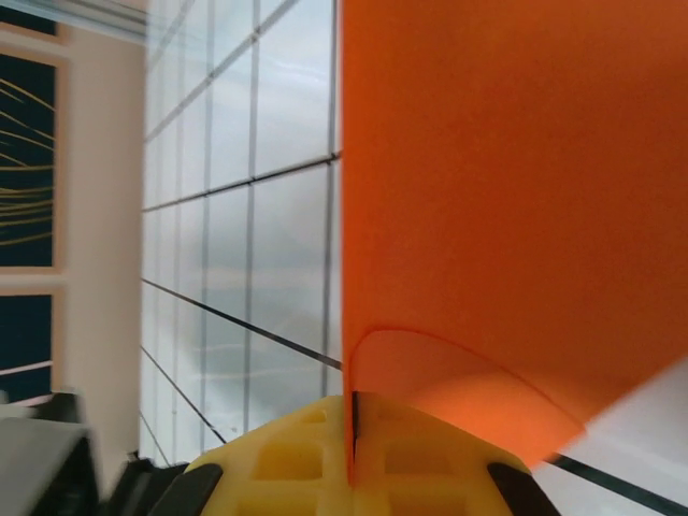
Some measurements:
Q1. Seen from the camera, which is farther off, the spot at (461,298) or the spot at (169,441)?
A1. The spot at (169,441)

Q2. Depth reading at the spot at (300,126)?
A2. 23.6 cm

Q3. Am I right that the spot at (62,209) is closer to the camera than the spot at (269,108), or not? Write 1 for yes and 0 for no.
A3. 0

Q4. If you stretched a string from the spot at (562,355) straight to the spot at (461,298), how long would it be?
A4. 3.5 cm

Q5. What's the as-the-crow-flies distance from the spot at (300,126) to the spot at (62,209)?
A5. 58.5 cm

